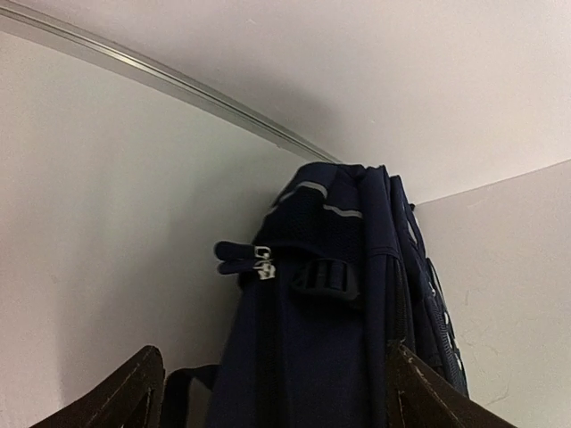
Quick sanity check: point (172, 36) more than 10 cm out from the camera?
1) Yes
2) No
1) Yes

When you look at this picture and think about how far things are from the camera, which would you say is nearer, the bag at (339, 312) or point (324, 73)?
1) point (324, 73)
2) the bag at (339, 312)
2) the bag at (339, 312)

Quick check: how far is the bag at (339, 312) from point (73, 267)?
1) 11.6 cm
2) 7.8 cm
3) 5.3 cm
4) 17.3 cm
4) 17.3 cm

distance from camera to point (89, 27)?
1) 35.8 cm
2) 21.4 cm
2) 21.4 cm

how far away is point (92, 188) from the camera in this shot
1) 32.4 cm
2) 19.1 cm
2) 19.1 cm

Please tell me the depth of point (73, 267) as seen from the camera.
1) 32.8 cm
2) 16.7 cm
2) 16.7 cm

